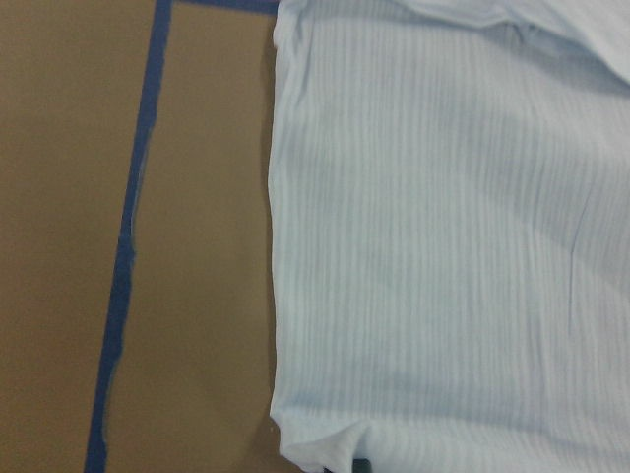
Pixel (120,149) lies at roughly 10.0 inches from the camera.
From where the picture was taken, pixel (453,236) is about 10.5 inches away.
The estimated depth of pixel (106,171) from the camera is 9.9 inches.
